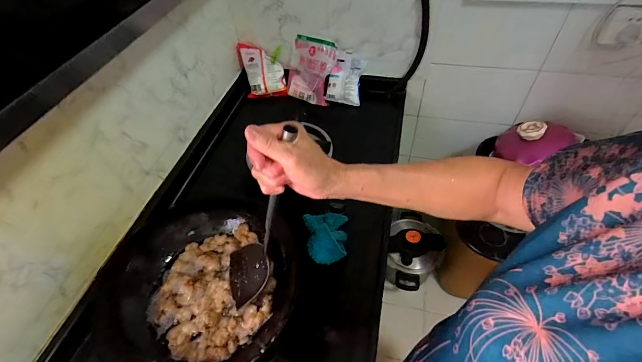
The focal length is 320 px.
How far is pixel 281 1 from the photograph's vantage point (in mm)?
989

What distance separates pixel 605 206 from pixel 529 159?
76.5cm

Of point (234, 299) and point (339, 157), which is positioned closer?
point (234, 299)

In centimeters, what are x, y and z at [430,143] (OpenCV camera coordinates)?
(44.0, -15.2, 125.7)

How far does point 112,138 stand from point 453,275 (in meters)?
1.381

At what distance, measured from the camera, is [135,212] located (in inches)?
28.62

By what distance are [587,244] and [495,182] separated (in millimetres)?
187

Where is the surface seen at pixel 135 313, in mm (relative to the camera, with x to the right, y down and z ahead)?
(-314, 223, 550)

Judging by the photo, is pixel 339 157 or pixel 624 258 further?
pixel 339 157

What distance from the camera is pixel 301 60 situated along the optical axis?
1073mm

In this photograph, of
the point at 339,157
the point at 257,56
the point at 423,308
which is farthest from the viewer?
the point at 423,308

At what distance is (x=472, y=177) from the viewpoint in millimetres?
387

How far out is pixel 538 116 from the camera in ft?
3.484

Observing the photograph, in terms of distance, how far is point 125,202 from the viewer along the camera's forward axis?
69.6cm

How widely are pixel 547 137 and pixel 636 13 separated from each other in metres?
0.337

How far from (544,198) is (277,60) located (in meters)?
1.033

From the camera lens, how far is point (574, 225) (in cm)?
22.9

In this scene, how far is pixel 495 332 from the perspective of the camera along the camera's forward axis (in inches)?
8.67

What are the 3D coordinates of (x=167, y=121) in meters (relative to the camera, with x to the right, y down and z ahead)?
(-0.386, -0.150, 0.803)

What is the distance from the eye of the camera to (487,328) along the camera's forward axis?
226 millimetres

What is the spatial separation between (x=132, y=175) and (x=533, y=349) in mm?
756

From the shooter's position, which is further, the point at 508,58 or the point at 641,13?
the point at 508,58

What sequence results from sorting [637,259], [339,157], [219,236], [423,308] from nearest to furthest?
[637,259] → [219,236] → [339,157] → [423,308]
